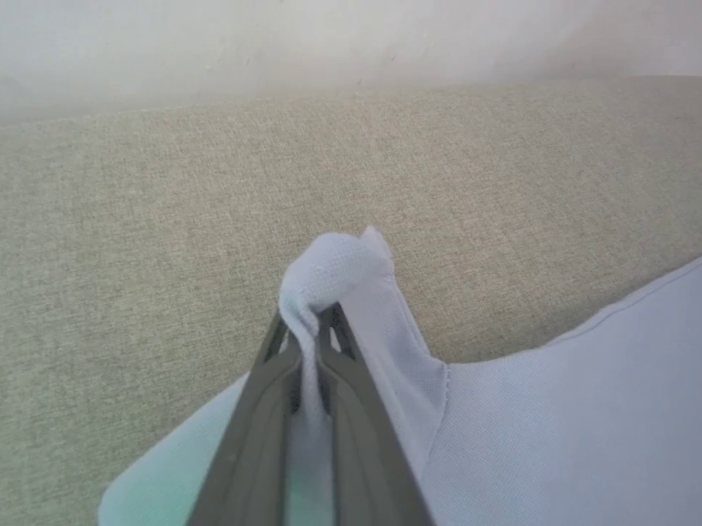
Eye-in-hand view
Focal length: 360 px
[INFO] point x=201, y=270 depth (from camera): 162 mm
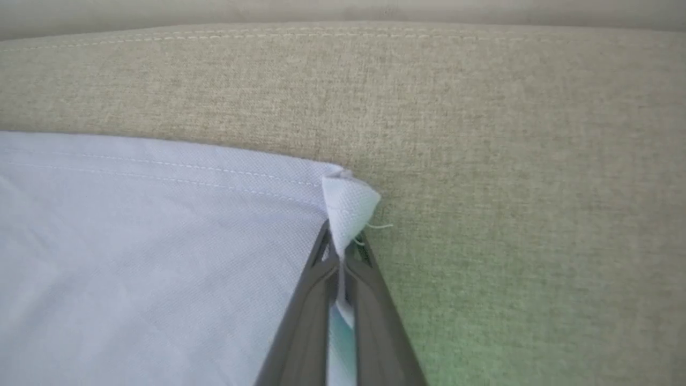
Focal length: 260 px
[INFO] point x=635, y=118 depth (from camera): 106 mm
